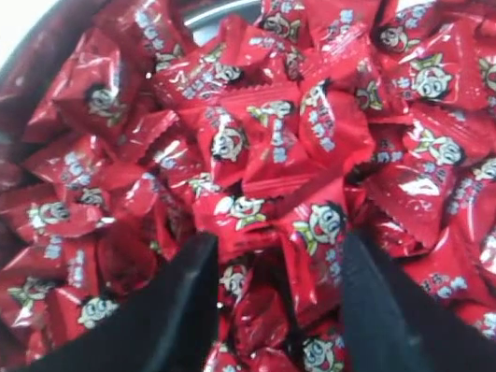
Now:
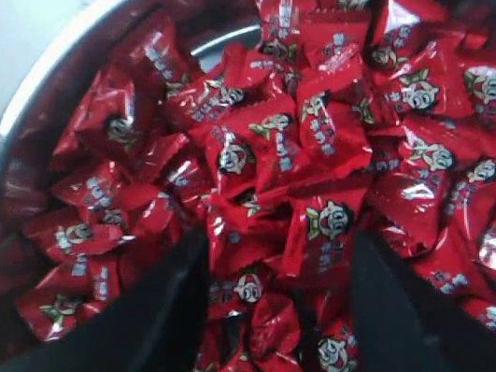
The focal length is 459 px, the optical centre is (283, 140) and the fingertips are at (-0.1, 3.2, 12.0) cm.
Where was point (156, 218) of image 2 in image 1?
[139, 200]
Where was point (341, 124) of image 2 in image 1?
[341, 116]
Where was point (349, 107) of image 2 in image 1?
[352, 95]
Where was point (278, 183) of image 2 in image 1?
[270, 175]
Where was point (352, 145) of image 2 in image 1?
[353, 138]
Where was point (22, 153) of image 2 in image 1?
out of view
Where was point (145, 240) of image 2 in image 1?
[126, 224]
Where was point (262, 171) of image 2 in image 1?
[253, 160]
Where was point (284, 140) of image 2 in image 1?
[282, 128]
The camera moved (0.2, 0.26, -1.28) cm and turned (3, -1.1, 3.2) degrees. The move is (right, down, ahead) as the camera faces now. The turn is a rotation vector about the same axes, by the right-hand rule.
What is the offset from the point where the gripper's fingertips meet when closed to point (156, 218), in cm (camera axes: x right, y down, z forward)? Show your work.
In image 1: (139, 200)
Lens distortion: small
Corrected for the turn = (139, 200) rotated by (-3, 1.1, -3.2) degrees = (152, 232)
Shift in y = 232 - 218 = 14 px
Pixels from centre = 232 - 140 = 92 px
Depth = (focal length * move down - pixels from centre * move ahead) / shift = (459 * 0.26 - 92 * (-1.28)) / 14 = (119.34 - (-117.76)) / 14 = 237.1 / 14 = 16.9 cm
Right of the camera = (x - centre x) * depth / focal length = (156 - 283) * 16.9 / 459 = -4.7 cm
Down from the camera = (y - centre y) * depth / focal length = (218 - 140) * 16.9 / 459 = 2.9 cm
Offset = (right, down, depth) - fingertips = (-4.7, 2.9, 16.9) - (-0.1, 3.2, 12.0) = (-4.6, -0.3, 4.9) cm
Would the fingertips close on that exact spot? no
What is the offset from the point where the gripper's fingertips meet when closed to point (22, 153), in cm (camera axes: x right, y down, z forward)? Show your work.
In image 1: out of view, so can't triangulate
Estimated depth ≈ 17.3 cm
Right of the camera = (x - centre x) * depth / focal length = (22 - 283) * 17.3 / 459 = -9.8 cm
Down from the camera = (y - centre y) * depth / focal length = (153 - 140) * 17.3 / 459 = 0.5 cm
Offset = (right, down, depth) - fingertips = (-9.8, 0.5, 17.3) - (-0.1, 3.2, 12.0) = (-9.7, -2.7, 5.3) cm
Would the fingertips close on that exact spot? no
